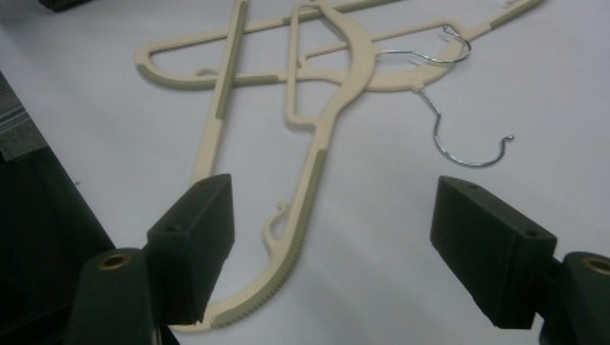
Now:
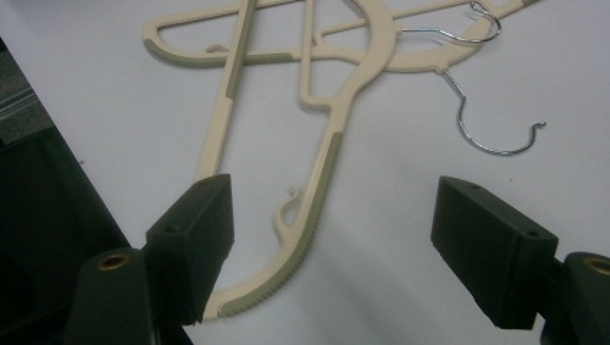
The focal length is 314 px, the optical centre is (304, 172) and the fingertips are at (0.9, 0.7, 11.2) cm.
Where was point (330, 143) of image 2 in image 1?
[315, 160]
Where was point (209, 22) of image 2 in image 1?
[199, 46]
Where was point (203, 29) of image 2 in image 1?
[193, 53]
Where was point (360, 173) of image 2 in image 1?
[344, 187]
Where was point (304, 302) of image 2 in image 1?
[293, 312]
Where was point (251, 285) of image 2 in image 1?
[241, 297]
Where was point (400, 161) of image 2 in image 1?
[382, 175]
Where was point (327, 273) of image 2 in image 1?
[314, 284]
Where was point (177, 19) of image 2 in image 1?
[168, 44]
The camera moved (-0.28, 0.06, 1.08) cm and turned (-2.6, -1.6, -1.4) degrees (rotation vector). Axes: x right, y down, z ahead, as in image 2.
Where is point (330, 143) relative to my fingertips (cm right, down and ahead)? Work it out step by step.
Match in image 1: (315, 160)
Lens distortion: small
With the camera's turn undone = (315, 160) rotated by (2.6, 1.6, 1.4) degrees = (324, 146)
Parallax in x = 324 - 330 = -6 px, too small to triangulate
Estimated depth ≈ 19.7 cm
Right of the camera = (x - centre x) * depth / focal length = (330 - 304) * 19.7 / 314 = 1.6 cm
Down from the camera = (y - centre y) * depth / focal length = (143 - 172) * 19.7 / 314 = -1.8 cm
From the fingertips = (right, down, depth) - fingertips = (1.6, -1.8, 19.7) - (0.9, 0.7, 11.2) = (0.7, -2.5, 8.5) cm
Would the fingertips close on that exact spot? no
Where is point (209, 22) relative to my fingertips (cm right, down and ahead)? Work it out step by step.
Match in image 1: (199, 46)
Lens distortion: small
With the camera's turn undone = (199, 46) rotated by (2.6, 1.6, 1.4) degrees = (210, 28)
Parallax in y = 28 - 22 = 6 px, too small to triangulate
Estimated depth ≈ 26.7 cm
Right of the camera ≈ -8.2 cm
Down from the camera ≈ -12.9 cm
From the fingertips = (right, down, depth) - fingertips = (-8.2, -12.9, 26.7) - (0.9, 0.7, 11.2) = (-9.1, -13.6, 15.5) cm
Would the fingertips close on that exact spot? no
